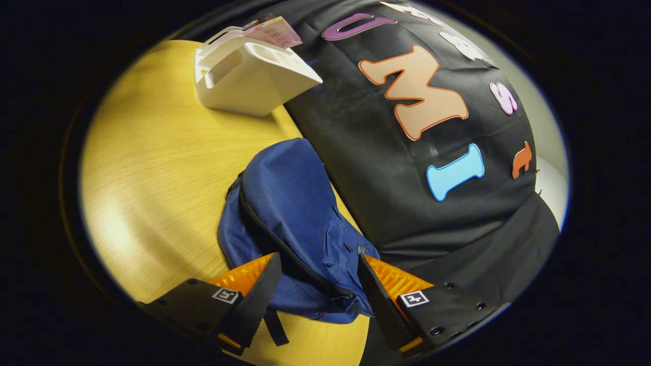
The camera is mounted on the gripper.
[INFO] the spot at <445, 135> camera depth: 0.452m
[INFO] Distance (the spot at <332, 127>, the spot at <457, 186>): 0.557m
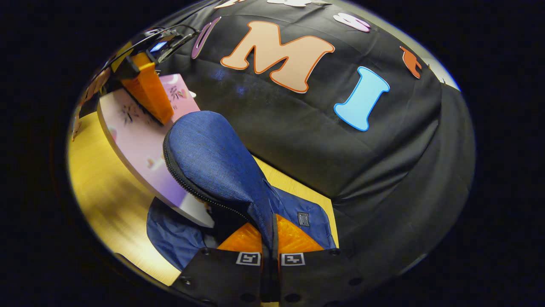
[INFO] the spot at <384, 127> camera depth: 0.404m
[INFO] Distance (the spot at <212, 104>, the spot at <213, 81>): 0.126m
